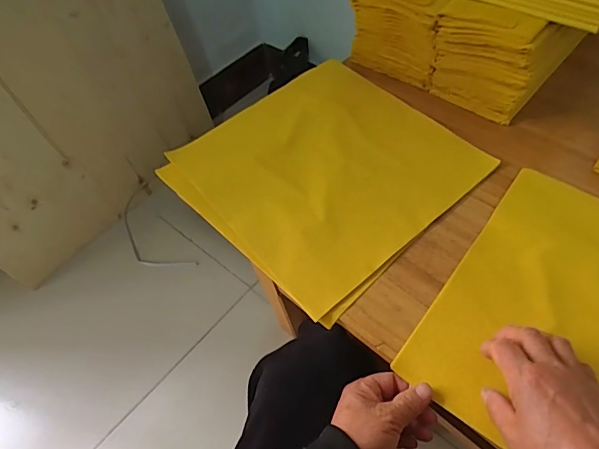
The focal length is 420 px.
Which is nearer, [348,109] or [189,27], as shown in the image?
[348,109]

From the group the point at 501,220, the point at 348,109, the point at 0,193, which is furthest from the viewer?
the point at 0,193

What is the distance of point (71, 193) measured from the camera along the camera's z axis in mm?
1011

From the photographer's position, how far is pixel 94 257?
106.9 centimetres

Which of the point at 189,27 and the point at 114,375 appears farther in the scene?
the point at 189,27

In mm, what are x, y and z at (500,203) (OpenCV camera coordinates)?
(230, -24, 461)

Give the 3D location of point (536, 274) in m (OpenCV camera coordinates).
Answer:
(0.239, 0.050, 0.404)

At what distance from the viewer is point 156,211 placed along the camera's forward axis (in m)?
1.108

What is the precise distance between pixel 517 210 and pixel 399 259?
0.146 metres

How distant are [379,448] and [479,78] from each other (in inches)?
17.44

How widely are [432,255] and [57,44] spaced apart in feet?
2.764

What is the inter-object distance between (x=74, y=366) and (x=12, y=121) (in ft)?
1.715

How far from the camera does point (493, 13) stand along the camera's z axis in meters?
0.466

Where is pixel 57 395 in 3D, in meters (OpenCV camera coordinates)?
(-0.500, 0.356, 0.926)

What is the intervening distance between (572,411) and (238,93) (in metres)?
1.215

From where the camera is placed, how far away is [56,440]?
883 mm

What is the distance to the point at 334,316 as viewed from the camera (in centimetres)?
42.0

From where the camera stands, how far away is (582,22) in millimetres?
431

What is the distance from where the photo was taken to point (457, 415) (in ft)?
1.139

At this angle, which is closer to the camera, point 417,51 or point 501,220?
point 501,220

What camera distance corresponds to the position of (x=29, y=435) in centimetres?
89.0

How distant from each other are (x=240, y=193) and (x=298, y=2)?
3.356 ft

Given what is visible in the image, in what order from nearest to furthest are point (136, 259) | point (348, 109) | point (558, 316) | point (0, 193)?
point (558, 316), point (348, 109), point (0, 193), point (136, 259)
